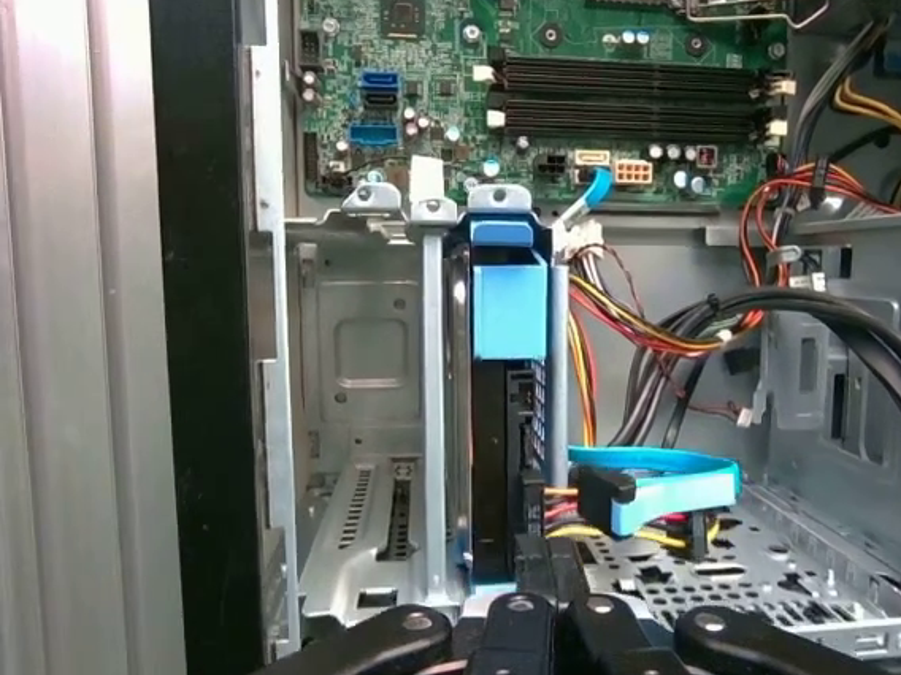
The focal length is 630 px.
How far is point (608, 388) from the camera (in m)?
0.345
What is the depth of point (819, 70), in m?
0.338
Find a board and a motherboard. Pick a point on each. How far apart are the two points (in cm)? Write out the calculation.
Board: pixel (417, 16), depth ≈ 29.9 cm
Motherboard: pixel (533, 64), depth ≈ 30.4 cm
Difference in the image plane ≈ 6.0 cm
Depth difference = 30.4 − 29.9 = 0.5 cm
Straight-line distance = √(difference in the image plane² + depth difference²) = √(6.0² + 0.5²) = 6.0 cm
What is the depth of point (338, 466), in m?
0.329
